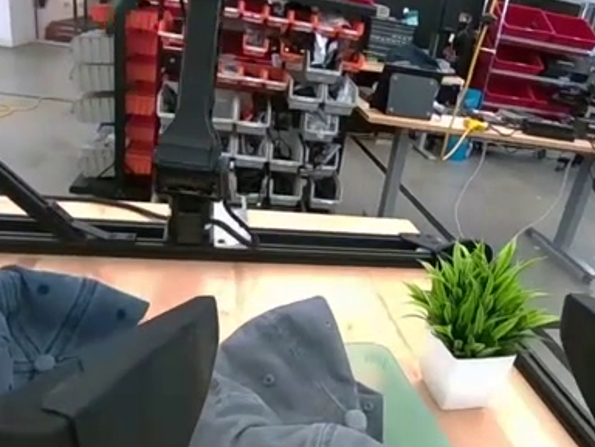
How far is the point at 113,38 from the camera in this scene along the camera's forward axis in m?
2.47

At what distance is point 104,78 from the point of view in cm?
268.0

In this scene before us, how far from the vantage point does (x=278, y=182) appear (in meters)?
2.52

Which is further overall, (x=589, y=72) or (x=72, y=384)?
(x=589, y=72)

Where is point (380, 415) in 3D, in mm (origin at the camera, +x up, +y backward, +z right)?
(-148, -380, 64)

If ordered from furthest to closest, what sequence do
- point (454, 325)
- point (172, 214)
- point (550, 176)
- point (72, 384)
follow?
point (550, 176) → point (172, 214) → point (454, 325) → point (72, 384)

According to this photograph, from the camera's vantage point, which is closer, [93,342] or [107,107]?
[93,342]

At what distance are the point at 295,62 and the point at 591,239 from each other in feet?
8.50

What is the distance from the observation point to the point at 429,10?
5.07 meters

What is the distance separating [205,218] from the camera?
68.0cm

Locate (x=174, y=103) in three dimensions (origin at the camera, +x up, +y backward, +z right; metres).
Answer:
(0.541, -2.315, -0.550)

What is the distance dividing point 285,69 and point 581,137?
168.8 cm

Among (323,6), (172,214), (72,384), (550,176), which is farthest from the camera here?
(550,176)

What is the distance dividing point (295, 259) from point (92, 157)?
2.56 m

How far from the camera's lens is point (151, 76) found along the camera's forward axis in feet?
8.25

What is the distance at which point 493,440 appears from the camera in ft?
1.44

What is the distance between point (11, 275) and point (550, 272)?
10.052 ft

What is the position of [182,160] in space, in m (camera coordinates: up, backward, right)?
(0.076, -0.621, -0.139)

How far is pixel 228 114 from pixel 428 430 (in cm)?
211.8

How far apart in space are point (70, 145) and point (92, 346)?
3.44 m

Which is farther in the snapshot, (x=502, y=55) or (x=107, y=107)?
(x=502, y=55)

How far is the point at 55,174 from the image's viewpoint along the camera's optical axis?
3.07 metres

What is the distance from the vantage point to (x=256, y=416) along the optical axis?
30.1 cm
